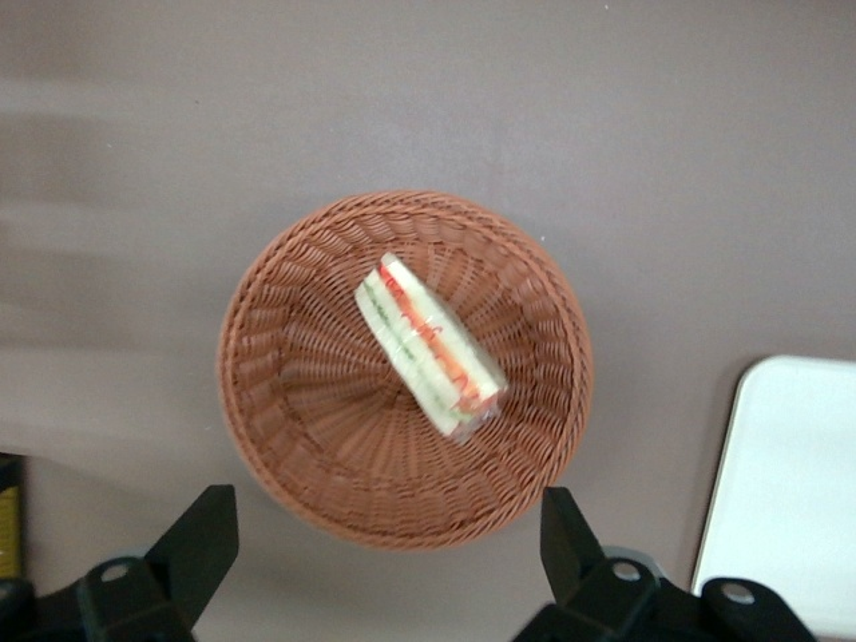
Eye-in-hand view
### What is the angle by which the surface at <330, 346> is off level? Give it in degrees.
7

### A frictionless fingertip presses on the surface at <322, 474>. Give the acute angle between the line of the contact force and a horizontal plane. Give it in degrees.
40

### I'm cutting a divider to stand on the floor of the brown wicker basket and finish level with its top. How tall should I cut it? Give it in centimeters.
4.4

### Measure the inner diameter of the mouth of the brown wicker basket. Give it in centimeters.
27.4

